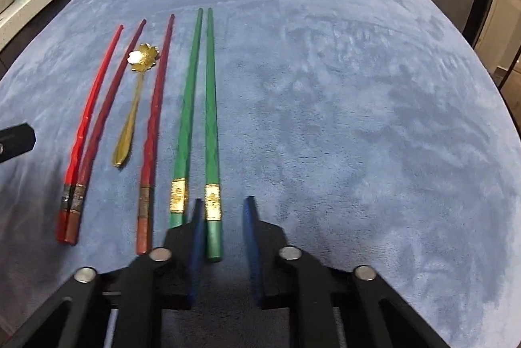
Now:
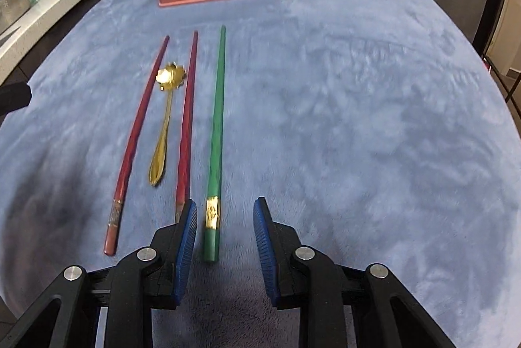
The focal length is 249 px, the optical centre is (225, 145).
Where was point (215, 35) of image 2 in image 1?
[192, 18]
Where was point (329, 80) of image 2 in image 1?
[310, 58]
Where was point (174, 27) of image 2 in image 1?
[151, 12]
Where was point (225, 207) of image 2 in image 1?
[192, 189]
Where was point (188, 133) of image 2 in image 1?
[156, 112]
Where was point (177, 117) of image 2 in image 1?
[147, 97]
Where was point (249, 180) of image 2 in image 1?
[220, 160]
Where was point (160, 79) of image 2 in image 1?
[132, 60]
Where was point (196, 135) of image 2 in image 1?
[165, 114]
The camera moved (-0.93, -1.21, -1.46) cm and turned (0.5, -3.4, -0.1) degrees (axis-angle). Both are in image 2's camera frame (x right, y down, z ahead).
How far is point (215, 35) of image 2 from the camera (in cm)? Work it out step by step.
Match in image 1: (192, 18)
Lens distortion: too large to triangulate
Depth by eye ~ 25.2 cm
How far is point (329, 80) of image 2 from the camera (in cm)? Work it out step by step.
Match in image 1: (310, 58)
Lens distortion: too large to triangulate
Depth by eye ~ 18.7 cm
